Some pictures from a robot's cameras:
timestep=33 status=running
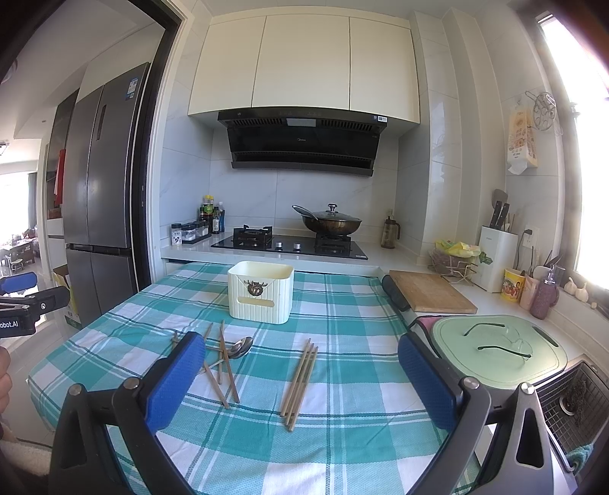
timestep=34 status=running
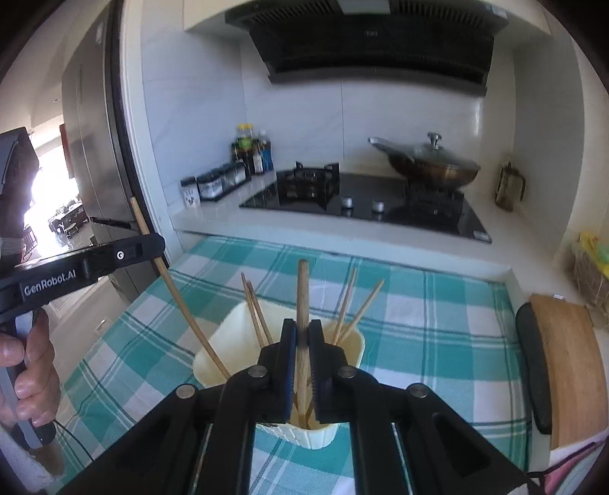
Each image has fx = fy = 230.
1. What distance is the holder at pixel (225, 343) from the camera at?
About 25.3 cm
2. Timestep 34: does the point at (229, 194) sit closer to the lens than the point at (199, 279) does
No
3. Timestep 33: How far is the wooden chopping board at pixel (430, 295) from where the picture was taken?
About 60.4 cm
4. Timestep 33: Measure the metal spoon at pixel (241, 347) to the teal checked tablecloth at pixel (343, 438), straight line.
About 26.9 cm
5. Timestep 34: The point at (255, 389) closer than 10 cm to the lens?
Yes
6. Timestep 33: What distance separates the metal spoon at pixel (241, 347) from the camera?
About 44.7 cm
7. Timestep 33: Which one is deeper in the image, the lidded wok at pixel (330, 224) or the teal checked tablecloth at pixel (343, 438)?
The lidded wok
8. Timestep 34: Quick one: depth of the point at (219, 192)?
About 79.9 cm
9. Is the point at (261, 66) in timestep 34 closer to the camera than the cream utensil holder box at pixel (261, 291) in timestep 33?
No
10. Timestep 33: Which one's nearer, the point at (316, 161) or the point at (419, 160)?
The point at (419, 160)
